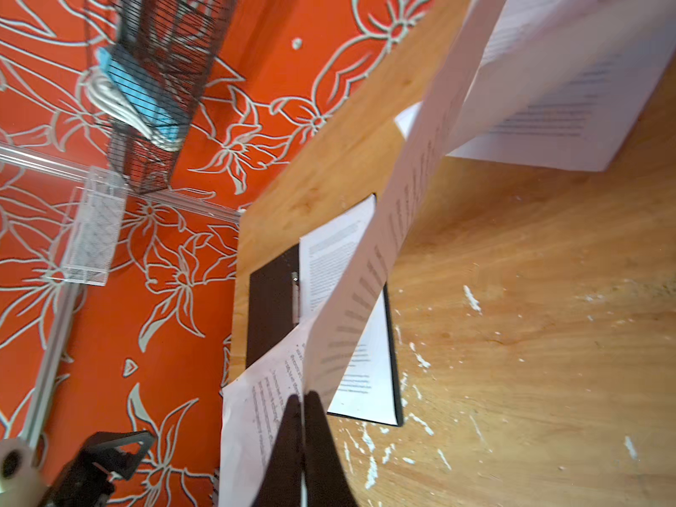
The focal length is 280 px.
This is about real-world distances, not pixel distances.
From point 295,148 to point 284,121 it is 8.9 cm.
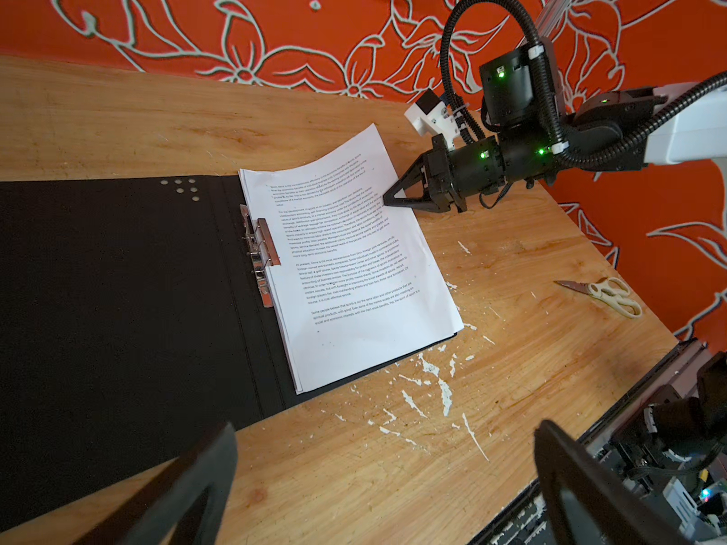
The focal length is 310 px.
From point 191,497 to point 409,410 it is 29.1 cm.
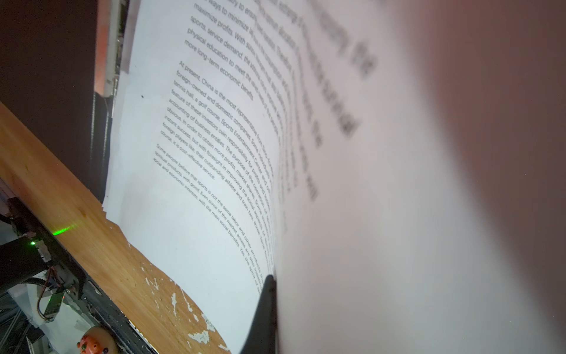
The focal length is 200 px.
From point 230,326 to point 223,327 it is 1.1 cm.
